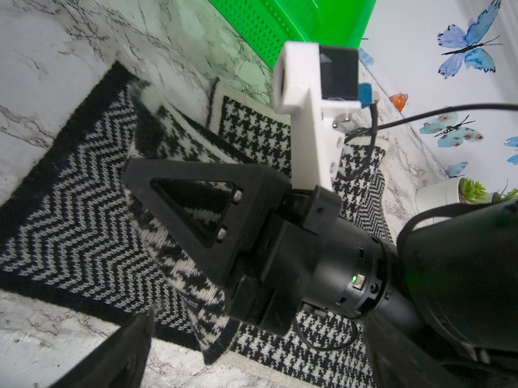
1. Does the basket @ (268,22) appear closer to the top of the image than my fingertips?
yes
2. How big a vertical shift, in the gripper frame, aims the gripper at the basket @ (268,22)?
6.0 in up
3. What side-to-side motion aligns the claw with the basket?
0.8 in to the right
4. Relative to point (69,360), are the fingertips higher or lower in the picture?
higher
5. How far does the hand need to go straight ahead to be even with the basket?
11.4 in
